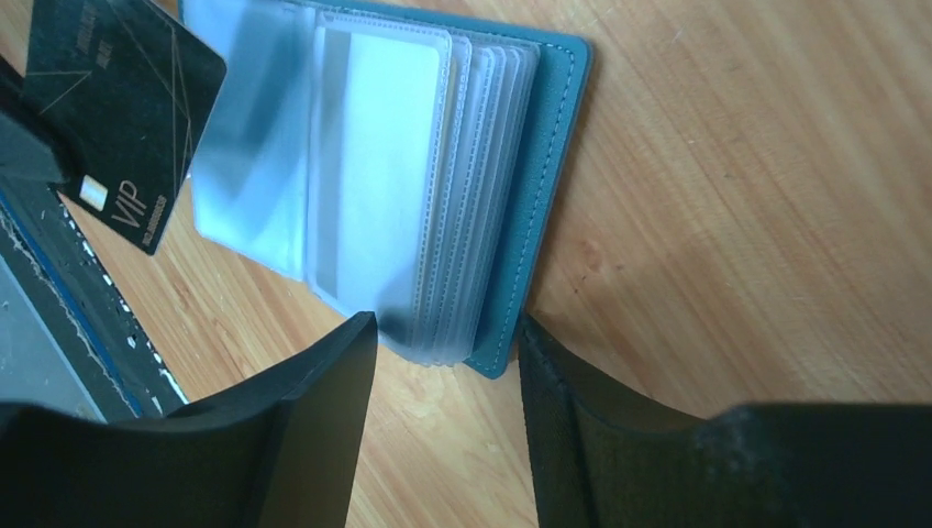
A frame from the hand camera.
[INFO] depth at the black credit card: 0.133 m
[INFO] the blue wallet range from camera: 0.134 m
